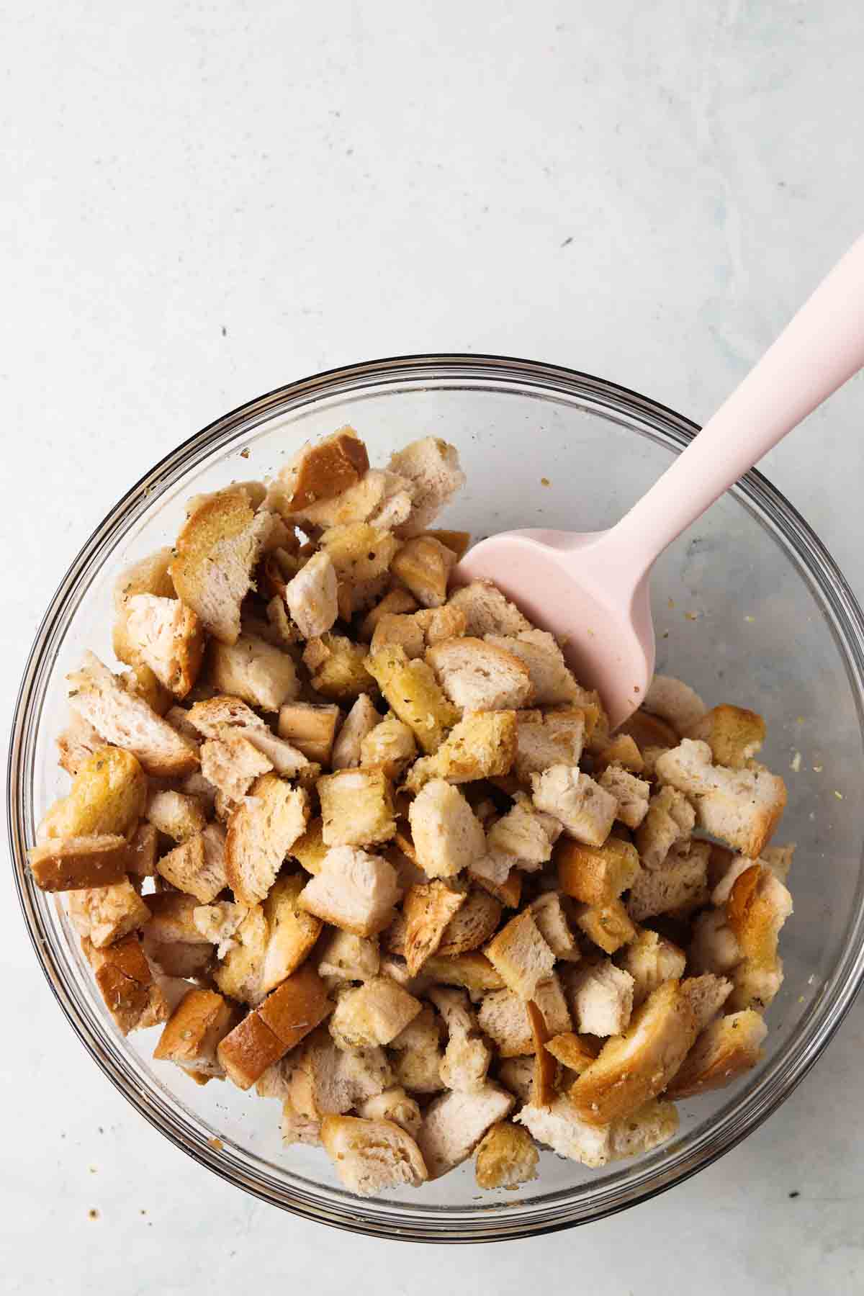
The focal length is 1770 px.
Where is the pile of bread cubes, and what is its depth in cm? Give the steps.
Position in the image: (408, 842)
Opposite edges: (118, 599), (714, 1086)
Size in pixels = √((714 - 118)² + (1086 - 599)²) = 770 px
Real size ≈ 21.4 cm
Distance = focal length × real size / size in pixels = 1770 × 21.4 / 770 = 49.2 cm
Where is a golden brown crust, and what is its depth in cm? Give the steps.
Position in the image: (79, 863)
Opposite edges: (32, 870), (126, 857)
Size in pixels = √((126 - 32)² + (870 - 857)²) = 95 px
Real size ≈ 2.5 cm
Distance = focal length × real size / size in pixels = 1770 × 2.5 / 95 = 46.6 cm
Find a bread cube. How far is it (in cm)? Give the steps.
Position in the image: (444, 829)
Opposite edges: (433, 779), (455, 875)
Size in pixels = √((455 - 433)² + (875 - 779)²) = 98 px
Real size ≈ 2.6 cm
Distance = focal length × real size / size in pixels = 1770 × 2.6 / 98 = 47.0 cm
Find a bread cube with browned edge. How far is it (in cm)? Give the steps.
Position in the image: (220, 557)
Opposite edges: (207, 631), (232, 486)
Size in pixels = √((232 - 207)² + (631 - 486)²) = 147 px
Real size ≈ 4.1 cm
Distance = focal length × real size / size in pixels = 1770 × 4.1 / 147 = 49.4 cm
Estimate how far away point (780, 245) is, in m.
0.58
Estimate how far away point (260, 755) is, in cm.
48.0
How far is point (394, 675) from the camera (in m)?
0.49
